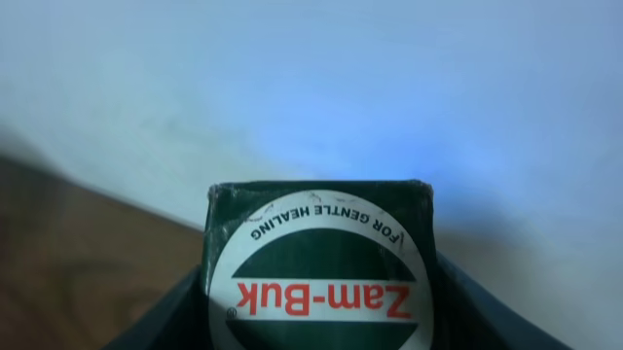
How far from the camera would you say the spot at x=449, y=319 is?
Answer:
I'd estimate 60mm.
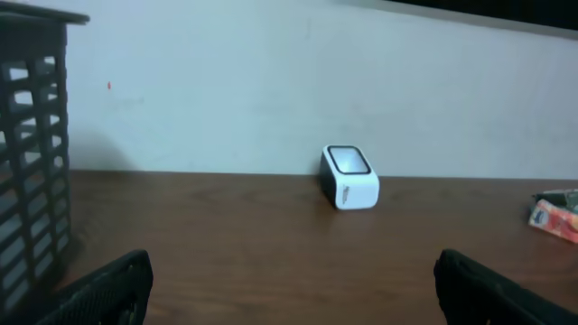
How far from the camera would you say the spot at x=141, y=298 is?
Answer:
I'd estimate 89mm.
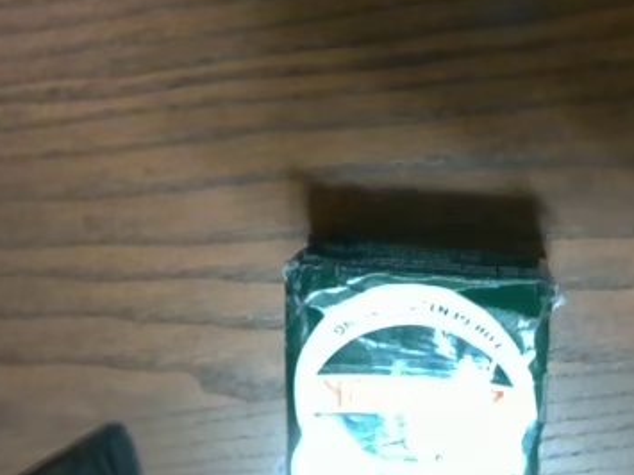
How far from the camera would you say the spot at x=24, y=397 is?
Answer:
I'd estimate 189mm.
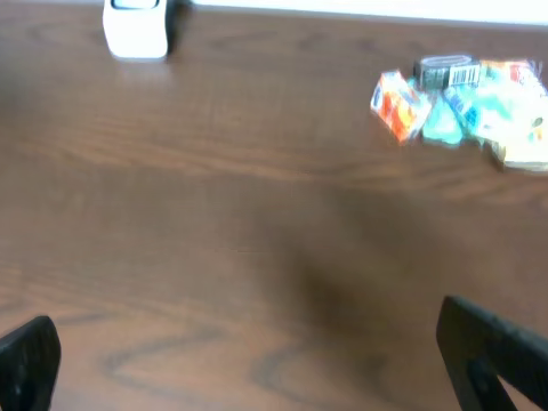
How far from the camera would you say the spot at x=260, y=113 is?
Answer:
I'd estimate 495mm.
